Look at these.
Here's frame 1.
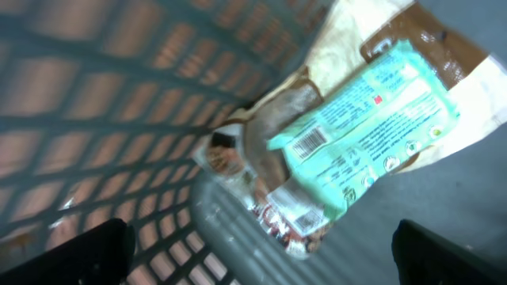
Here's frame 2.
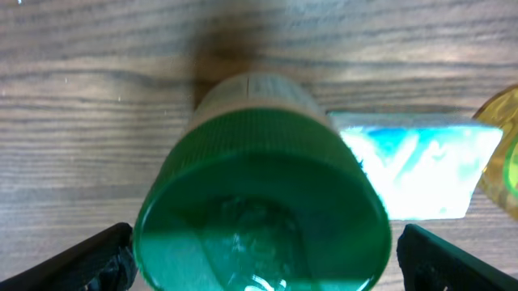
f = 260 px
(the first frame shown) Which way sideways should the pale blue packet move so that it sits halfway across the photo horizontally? Left
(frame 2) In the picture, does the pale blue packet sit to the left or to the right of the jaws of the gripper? Right
